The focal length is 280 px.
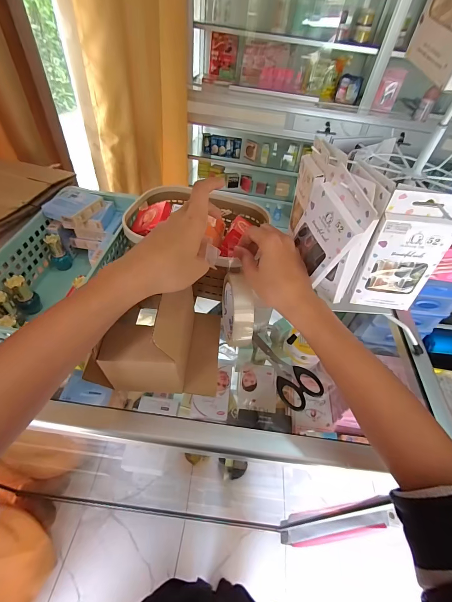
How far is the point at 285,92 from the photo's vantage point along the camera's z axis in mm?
1522

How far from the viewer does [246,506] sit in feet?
3.670

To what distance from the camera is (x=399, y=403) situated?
10.11 inches

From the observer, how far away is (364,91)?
1406mm

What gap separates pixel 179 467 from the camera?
1.165 meters

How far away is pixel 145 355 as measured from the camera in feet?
0.997

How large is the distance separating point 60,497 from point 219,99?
1.945m

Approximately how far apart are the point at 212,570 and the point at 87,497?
539 millimetres

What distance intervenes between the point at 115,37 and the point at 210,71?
1.008 metres

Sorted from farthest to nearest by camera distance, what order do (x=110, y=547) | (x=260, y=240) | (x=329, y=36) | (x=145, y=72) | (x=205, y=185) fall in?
1. (x=329, y=36)
2. (x=110, y=547)
3. (x=145, y=72)
4. (x=260, y=240)
5. (x=205, y=185)

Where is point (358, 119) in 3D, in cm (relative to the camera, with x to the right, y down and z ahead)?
(64.5, -88.5, 138.7)

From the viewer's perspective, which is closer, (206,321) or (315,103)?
(206,321)

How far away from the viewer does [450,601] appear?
0.204 meters

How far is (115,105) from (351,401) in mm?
1029

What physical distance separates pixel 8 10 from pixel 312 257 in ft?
2.321

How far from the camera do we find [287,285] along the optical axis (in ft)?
0.992

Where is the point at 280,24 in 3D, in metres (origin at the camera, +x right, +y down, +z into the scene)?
(0.255, -1.308, 1.344)

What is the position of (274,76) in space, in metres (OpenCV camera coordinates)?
(0.248, -1.158, 1.468)

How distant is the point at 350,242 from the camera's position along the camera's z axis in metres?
0.283

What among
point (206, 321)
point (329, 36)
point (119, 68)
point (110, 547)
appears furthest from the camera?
point (329, 36)

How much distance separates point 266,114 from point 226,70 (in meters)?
0.377

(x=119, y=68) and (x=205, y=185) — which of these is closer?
(x=205, y=185)
